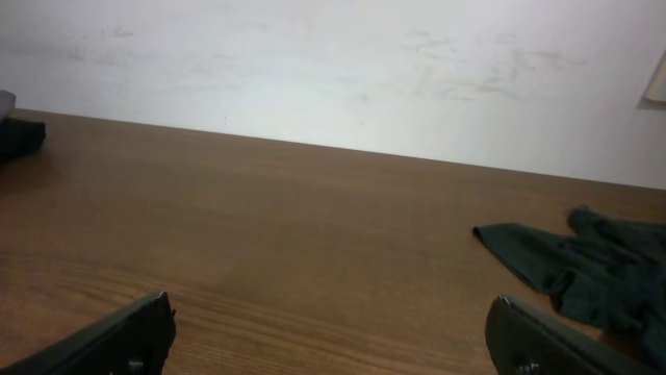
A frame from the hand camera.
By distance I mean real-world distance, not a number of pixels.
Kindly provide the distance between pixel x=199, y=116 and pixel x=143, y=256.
It comes to 38.0 centimeters.
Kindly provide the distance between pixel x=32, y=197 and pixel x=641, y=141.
It comes to 89.8 centimeters.
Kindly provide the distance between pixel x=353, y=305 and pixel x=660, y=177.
It comes to 58.5 centimeters.
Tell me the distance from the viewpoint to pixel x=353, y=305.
The depth is 31.5 centimeters.
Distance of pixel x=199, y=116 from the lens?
Close to 66.5 centimeters.
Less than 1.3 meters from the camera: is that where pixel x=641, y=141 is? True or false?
true
